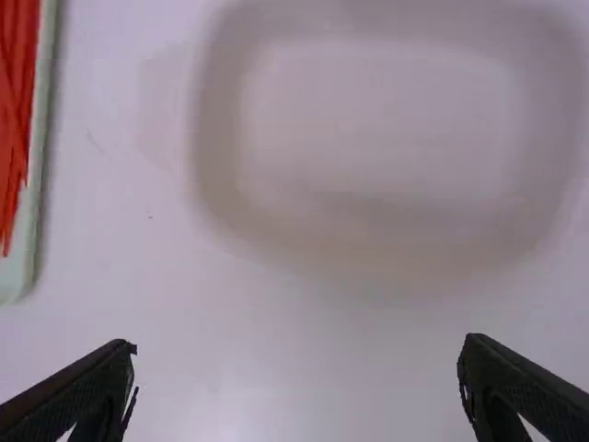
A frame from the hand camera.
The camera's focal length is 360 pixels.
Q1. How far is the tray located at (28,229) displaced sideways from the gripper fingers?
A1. Left: 186 mm.

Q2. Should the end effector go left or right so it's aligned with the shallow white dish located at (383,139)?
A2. Right.

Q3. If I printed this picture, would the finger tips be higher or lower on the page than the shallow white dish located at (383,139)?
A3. Lower.

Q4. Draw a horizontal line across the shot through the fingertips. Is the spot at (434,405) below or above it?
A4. Below.

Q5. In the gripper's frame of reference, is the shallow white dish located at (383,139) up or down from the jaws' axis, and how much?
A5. Up: 27 mm.

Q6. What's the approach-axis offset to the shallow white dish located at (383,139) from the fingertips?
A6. About 137 mm.

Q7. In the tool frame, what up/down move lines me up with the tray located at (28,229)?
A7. Down: 38 mm.

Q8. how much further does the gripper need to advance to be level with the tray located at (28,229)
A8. About 150 mm.

